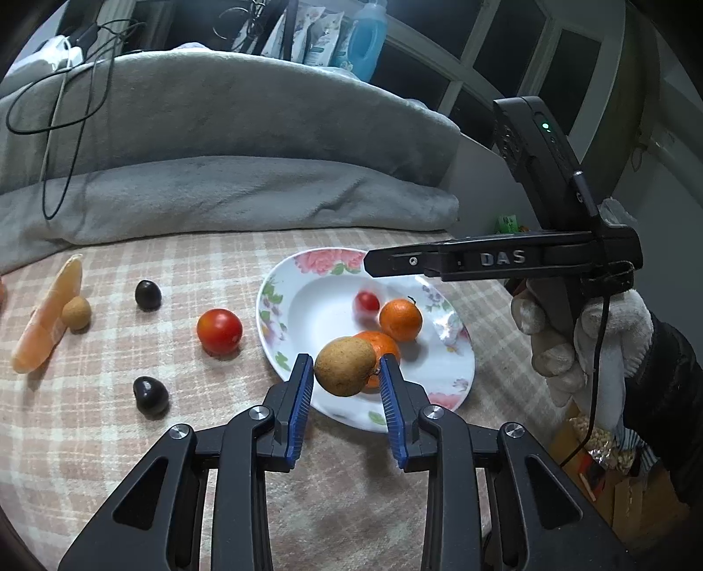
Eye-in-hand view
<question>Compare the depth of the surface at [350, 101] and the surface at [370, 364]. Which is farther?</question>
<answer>The surface at [350, 101]</answer>
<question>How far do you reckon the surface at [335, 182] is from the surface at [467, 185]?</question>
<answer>32.6 cm</answer>
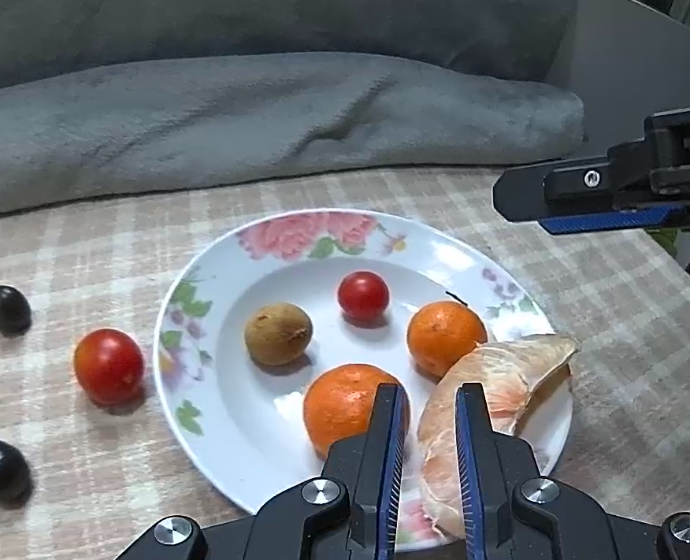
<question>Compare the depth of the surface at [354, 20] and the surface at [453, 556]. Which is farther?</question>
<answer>The surface at [354, 20]</answer>
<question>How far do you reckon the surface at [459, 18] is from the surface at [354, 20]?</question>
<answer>9.4 cm</answer>
